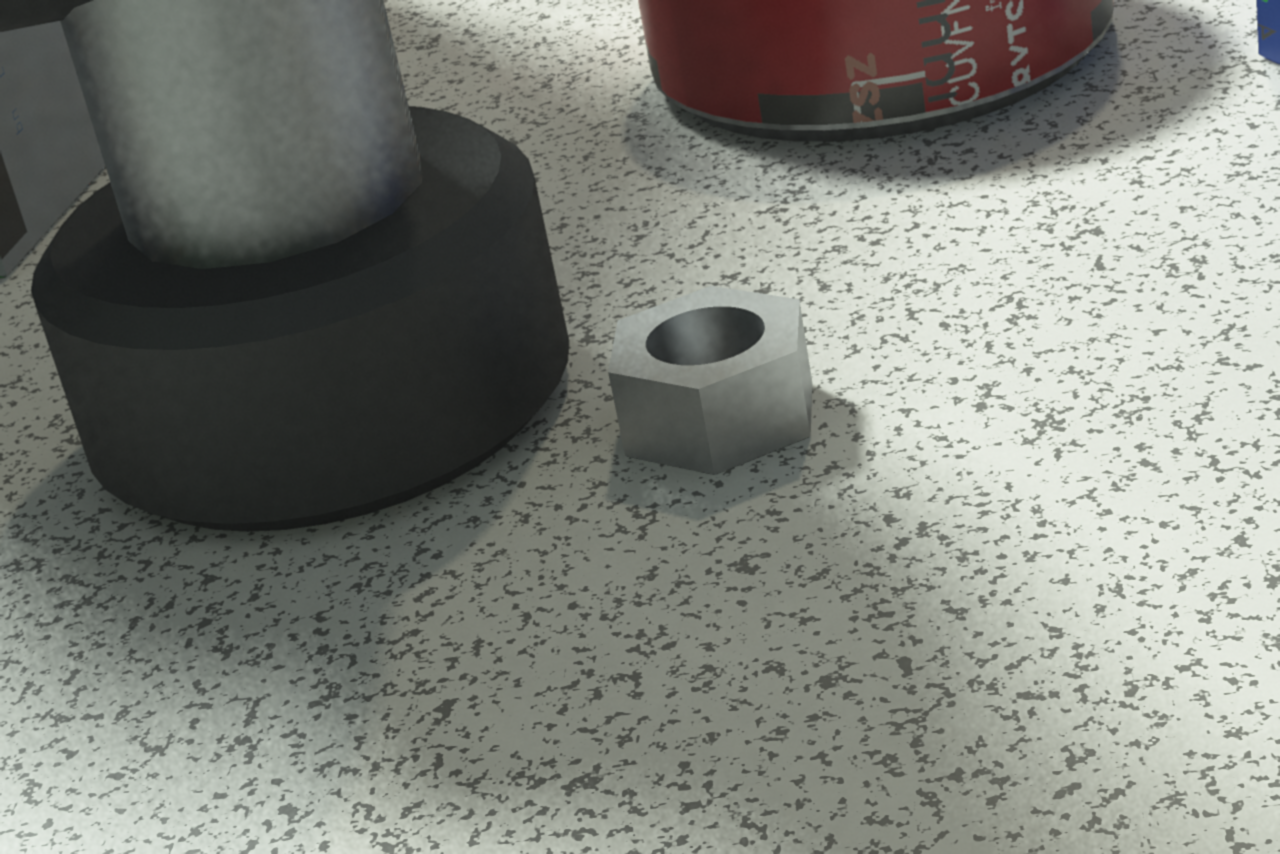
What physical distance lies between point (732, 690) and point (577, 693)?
19mm

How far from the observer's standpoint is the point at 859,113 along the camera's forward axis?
15.46 inches

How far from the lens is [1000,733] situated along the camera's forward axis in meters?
0.26

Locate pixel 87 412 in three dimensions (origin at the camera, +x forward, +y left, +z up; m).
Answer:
(0.321, 0.076, 0.002)

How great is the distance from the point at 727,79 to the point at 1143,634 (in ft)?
0.54

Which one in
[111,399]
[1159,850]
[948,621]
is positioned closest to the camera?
[1159,850]

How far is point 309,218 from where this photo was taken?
0.31 metres

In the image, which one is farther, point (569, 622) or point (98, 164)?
point (98, 164)

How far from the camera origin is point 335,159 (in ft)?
1.02

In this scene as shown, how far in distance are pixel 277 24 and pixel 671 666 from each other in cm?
9.6

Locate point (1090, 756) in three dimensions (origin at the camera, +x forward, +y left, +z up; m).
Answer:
(0.250, -0.048, -0.035)

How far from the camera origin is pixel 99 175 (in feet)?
1.47

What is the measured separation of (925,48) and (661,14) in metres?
0.05

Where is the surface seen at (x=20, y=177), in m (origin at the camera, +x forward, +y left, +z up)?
(0.417, 0.111, 0.045)

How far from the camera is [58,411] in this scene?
36.3 cm

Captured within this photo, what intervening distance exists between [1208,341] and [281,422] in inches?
4.98

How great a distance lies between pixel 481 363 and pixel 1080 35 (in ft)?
0.47

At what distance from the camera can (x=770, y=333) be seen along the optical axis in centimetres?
31.6

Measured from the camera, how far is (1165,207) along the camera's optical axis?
1.175 feet

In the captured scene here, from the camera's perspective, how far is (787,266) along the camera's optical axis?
36.3 cm

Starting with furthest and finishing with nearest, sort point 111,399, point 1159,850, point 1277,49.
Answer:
1. point 1277,49
2. point 111,399
3. point 1159,850

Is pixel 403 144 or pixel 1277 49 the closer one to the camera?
pixel 403 144

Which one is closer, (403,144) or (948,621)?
(948,621)
